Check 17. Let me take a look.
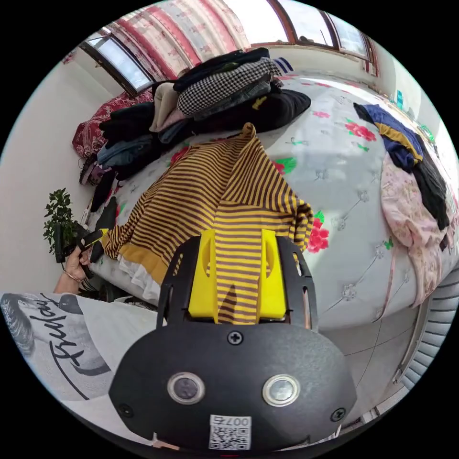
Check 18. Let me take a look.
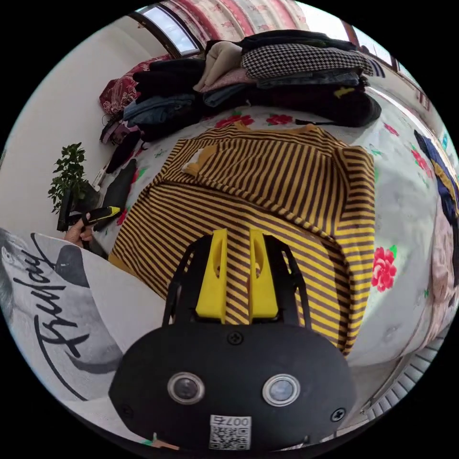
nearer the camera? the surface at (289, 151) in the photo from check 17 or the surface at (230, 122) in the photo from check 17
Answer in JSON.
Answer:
{"estimate": "surface at (289, 151) in the photo from check 17"}
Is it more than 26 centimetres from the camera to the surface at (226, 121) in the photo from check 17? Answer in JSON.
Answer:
{"estimate": true}
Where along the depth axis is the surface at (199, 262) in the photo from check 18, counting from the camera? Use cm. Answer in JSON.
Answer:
{"estimate_cm": 8.6}
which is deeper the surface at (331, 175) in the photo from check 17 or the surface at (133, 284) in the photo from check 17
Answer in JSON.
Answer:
{"estimate": "surface at (133, 284) in the photo from check 17"}
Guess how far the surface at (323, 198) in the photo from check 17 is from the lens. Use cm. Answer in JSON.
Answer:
{"estimate_cm": 26.6}
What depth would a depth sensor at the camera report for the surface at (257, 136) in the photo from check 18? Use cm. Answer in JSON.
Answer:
{"estimate_cm": 30.8}
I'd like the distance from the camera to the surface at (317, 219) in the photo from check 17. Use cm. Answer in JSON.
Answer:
{"estimate_cm": 25.6}
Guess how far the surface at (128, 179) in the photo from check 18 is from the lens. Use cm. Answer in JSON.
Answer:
{"estimate_cm": 48.4}
